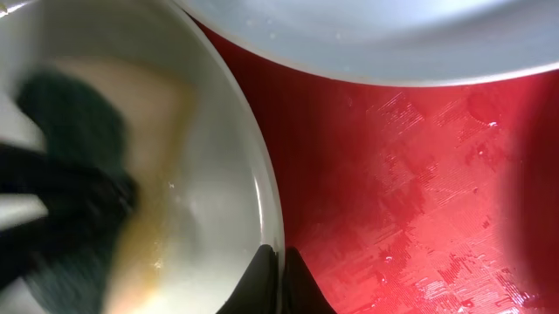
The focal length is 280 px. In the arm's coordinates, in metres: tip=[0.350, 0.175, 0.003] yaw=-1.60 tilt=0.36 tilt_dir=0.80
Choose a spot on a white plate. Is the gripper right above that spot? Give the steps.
White plate: at (141, 30)
Going straight down, the gripper lands at: (282, 247)
Gap right in the picture: about -0.048 m
Gap up in the picture: about 0.076 m
Picture right, in the arm's axes = (cos(yaw), sin(yaw)) = (cos(-1.60), sin(-1.60)) = (-0.029, -1.000)
Picture up, in the arm's axes = (-sin(yaw), cos(yaw)) = (1.000, -0.029)
Move = gap right * picture right + gap up * picture up = -0.048 * (-0.029, -1.000) + 0.076 * (1.000, -0.029) = (0.077, 0.046) m
Target = tip + move = (0.350, 0.175) + (0.077, 0.046) = (0.427, 0.221) m
Distance to move = sqrt(0.077^2 + 0.046^2) = 0.090 m
Lined up (within 0.02 m)? 0.090 >= 0.02, so no
